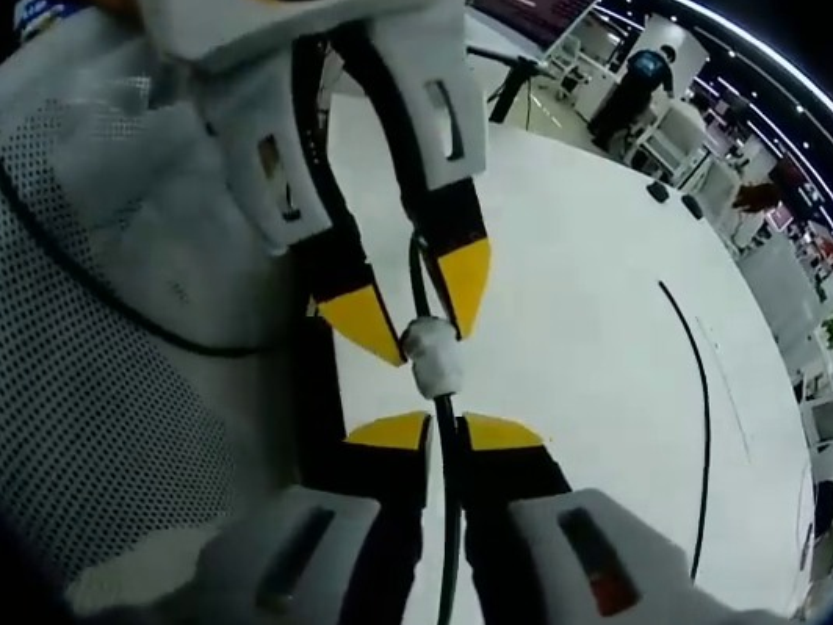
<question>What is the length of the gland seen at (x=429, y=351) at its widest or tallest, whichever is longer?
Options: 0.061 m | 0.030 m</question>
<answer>0.030 m</answer>
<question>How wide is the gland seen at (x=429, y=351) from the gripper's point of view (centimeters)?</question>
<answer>1.9 cm</answer>
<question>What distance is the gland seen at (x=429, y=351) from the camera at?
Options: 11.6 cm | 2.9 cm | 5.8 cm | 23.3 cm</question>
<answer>11.6 cm</answer>
